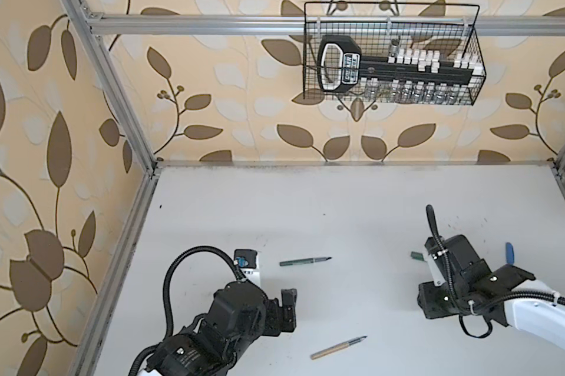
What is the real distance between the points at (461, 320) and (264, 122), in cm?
70.7
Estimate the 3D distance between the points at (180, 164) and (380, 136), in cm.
58.0
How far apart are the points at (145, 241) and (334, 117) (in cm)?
57.3
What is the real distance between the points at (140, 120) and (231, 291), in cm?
76.2
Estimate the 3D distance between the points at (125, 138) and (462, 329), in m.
0.963
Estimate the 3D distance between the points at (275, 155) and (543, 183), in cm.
75.1
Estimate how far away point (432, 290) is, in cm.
78.6
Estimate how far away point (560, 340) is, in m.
0.529
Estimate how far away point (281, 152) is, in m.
1.230
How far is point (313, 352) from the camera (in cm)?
89.2
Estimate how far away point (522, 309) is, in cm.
56.7
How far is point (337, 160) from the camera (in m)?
1.260
